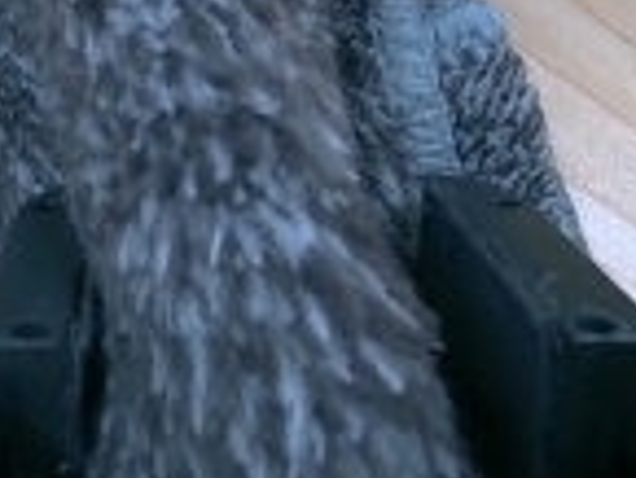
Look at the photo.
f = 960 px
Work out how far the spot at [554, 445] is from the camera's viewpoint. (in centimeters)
Roughly 7.3 cm
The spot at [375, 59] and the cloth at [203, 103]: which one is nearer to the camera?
The cloth at [203, 103]
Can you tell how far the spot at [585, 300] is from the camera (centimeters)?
Roughly 7.4 cm
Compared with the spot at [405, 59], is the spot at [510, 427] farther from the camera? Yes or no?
No
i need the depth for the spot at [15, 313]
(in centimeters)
Roughly 7.0 cm
